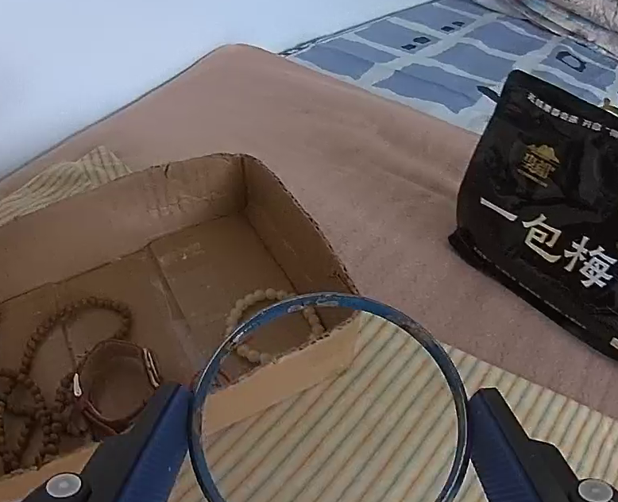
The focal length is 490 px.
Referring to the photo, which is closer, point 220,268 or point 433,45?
point 220,268

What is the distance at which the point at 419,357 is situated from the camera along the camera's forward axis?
30.6 centimetres

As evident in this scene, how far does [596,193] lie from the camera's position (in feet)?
0.943

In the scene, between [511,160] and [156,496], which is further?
[511,160]

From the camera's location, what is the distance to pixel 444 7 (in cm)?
91.9

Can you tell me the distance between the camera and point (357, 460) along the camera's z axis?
0.840 feet

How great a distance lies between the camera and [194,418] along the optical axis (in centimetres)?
11.4

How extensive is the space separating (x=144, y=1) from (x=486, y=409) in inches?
21.39

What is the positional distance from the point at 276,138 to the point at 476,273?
23.8 centimetres

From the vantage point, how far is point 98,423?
0.795ft

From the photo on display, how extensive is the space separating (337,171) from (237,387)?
265mm

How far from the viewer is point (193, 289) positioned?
0.329 meters

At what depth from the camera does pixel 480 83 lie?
2.044 feet

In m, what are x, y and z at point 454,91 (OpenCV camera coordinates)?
(0.189, -0.209, 0.597)

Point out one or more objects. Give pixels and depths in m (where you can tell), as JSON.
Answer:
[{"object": "thin blue ring bangle", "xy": [329, 430]}, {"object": "brown watch", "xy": [114, 386], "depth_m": 0.274}]

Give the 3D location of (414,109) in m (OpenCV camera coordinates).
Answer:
(0.117, -0.159, 0.524)

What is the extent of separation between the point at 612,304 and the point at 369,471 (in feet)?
0.658
